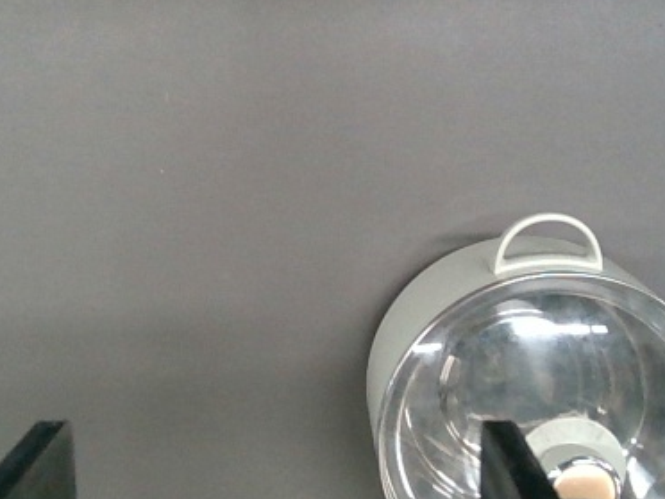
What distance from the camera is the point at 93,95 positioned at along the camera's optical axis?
0.561 m

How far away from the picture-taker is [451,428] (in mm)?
570

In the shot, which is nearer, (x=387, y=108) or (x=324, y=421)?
(x=387, y=108)

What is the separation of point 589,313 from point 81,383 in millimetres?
424

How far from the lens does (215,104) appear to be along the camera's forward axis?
56.0 centimetres

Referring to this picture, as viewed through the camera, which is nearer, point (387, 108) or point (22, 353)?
point (387, 108)

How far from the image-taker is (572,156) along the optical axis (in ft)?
1.854

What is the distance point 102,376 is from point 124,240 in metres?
0.122

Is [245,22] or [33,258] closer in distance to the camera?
[245,22]

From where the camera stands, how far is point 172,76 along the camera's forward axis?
0.557m

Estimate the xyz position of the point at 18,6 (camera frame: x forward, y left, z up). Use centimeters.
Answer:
(54.8, 25.9, 20.1)

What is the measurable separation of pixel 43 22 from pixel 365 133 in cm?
28.1

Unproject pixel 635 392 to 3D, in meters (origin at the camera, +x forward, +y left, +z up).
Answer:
(0.540, -0.230, -0.108)

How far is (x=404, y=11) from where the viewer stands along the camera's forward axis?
0.545 m

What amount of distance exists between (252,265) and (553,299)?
240mm

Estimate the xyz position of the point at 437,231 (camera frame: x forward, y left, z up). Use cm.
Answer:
(57.8, -8.6, 1.5)

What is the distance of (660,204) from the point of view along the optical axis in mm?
571

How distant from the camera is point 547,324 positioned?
0.545m

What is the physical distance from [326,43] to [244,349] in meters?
0.266

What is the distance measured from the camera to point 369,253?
1.908 feet

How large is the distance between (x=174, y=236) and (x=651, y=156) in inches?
15.68
